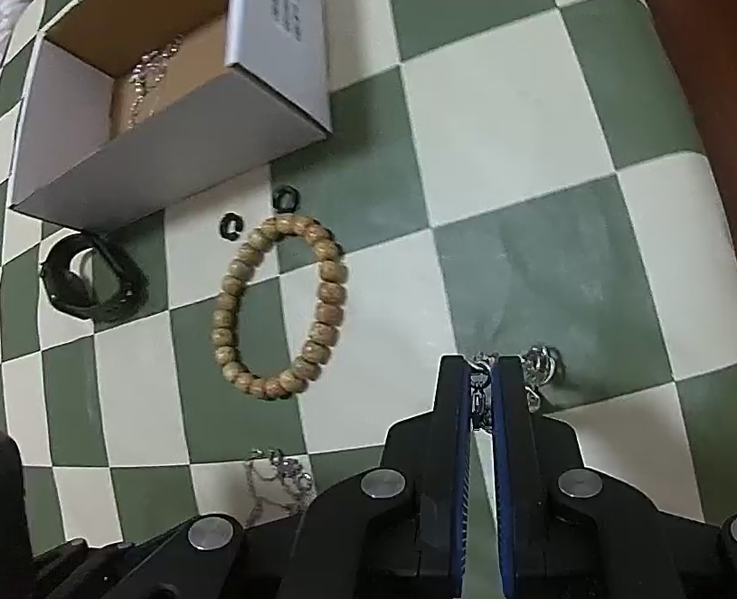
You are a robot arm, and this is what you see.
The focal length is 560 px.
how far apart the spot at 297,145 and the spot at 546,362
(in cm) 15.0 cm
Quick one: the spot at 283,489 nearer the lens than the spot at 695,265? Answer yes or no. no
Give me the range from the camera to the spot at 11,145. (in cm) 43.2 cm
Need depth of the spot at 595,70 from the camera. (in cm) 19.7 cm
